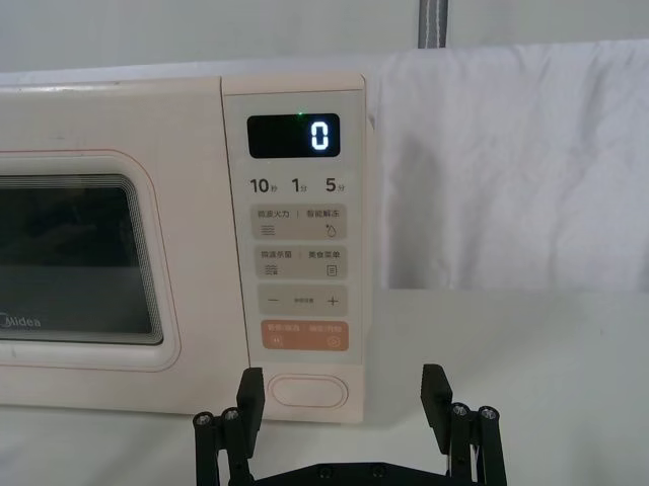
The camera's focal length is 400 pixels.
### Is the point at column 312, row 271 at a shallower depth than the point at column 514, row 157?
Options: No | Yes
Yes

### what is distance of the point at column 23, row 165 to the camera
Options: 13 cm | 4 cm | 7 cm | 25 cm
25 cm

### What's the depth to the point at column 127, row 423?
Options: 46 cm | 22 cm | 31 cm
31 cm

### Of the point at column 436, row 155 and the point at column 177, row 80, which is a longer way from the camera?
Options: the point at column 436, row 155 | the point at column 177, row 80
the point at column 436, row 155

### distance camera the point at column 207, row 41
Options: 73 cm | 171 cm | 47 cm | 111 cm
73 cm

